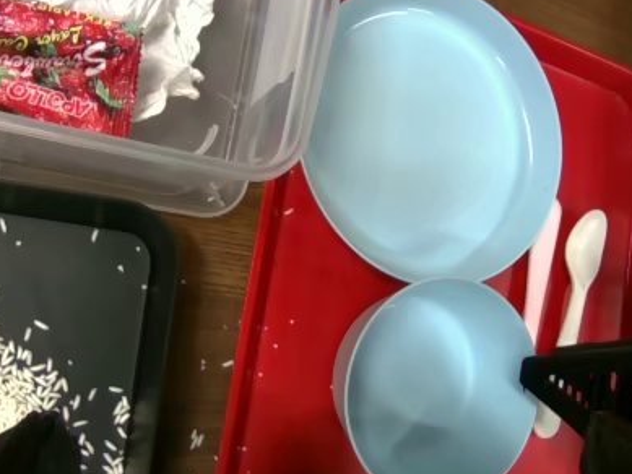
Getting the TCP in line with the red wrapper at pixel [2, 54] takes 13.5 centimetres to the left and 5.1 centimetres up.
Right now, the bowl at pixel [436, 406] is 23.5 centimetres from the gripper tips.
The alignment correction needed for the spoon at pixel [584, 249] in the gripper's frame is 17.4 centimetres to the right and 8.4 centimetres down.
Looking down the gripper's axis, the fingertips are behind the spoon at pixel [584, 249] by 25.6 centimetres.
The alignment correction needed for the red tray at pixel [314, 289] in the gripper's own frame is 0.9 centimetres to the left and 7.8 centimetres down.
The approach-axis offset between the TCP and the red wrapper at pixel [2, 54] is 15.9 centimetres.
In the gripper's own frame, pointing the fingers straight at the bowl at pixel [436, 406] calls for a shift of 6.3 centimetres to the right and 14.8 centimetres down.
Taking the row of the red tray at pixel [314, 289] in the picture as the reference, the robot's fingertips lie below it.
